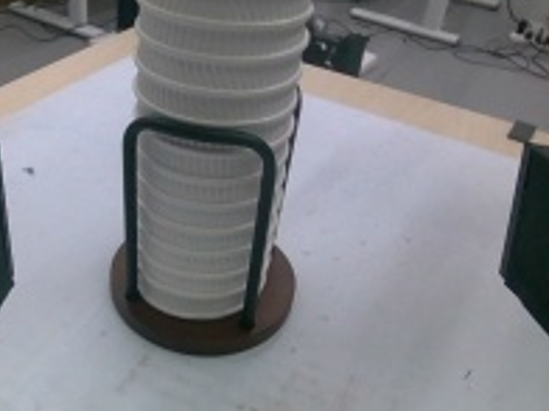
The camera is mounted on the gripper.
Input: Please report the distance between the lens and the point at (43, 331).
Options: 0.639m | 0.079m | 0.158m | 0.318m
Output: 0.318m
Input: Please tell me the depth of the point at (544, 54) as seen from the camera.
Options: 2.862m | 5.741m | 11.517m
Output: 2.862m
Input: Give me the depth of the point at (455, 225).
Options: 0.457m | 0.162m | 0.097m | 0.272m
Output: 0.457m
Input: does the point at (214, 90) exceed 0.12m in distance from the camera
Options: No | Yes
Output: Yes
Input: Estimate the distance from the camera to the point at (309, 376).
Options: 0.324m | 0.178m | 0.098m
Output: 0.324m
